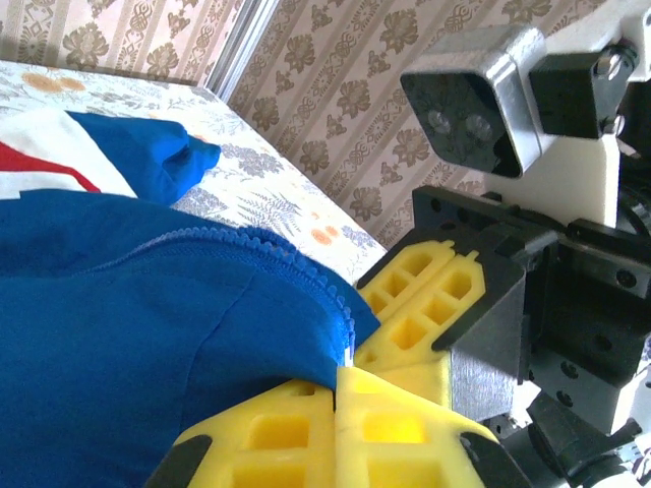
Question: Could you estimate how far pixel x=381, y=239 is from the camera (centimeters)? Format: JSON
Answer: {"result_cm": 77.1}

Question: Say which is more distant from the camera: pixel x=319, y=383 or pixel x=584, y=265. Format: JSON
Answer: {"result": "pixel x=584, y=265"}

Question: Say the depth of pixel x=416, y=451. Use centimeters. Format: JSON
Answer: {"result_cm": 6.0}

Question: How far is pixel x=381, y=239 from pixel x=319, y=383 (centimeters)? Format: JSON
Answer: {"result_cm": 69.8}

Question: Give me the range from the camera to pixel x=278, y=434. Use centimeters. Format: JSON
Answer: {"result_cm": 7.2}

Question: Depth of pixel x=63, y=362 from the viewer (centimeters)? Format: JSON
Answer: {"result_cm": 8.9}

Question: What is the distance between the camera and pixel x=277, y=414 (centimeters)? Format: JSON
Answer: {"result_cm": 7.2}

